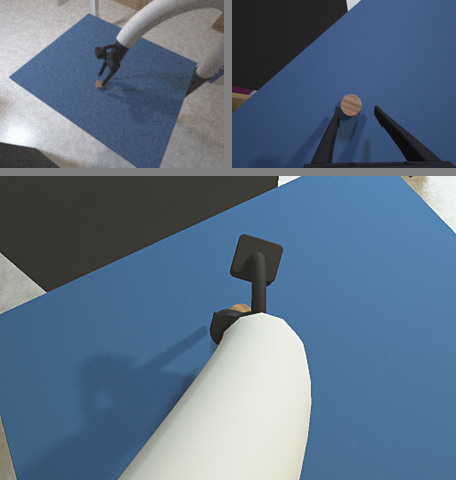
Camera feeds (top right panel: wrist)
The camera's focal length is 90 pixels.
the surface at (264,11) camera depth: 0.364 m
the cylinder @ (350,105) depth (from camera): 0.163 m
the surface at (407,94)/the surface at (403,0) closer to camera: the surface at (407,94)
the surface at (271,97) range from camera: 0.230 m
